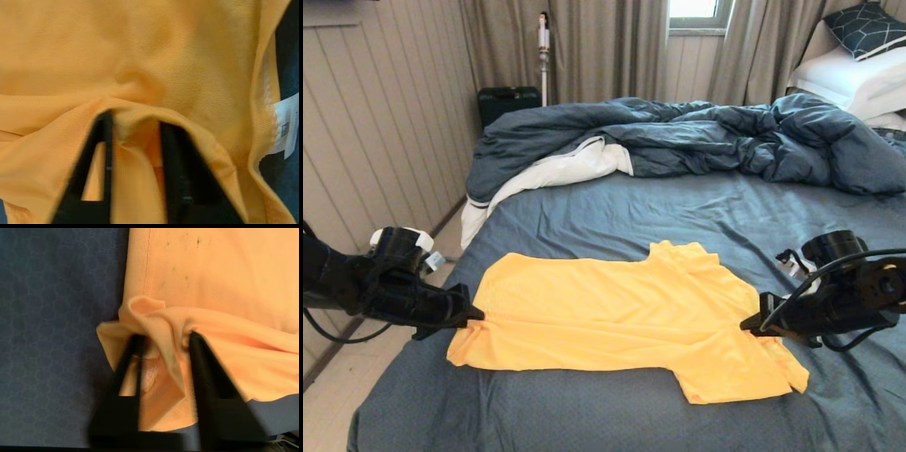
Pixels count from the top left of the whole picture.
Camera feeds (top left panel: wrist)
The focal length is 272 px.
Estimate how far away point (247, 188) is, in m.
0.122
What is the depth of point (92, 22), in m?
0.138
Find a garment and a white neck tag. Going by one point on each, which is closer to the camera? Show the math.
Garment: at (52, 39), depth ~ 15.1 cm
White neck tag: at (287, 123), depth ~ 11.2 cm
Comparison: 11.2 < 15.1
Closer: white neck tag
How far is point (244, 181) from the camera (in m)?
0.122
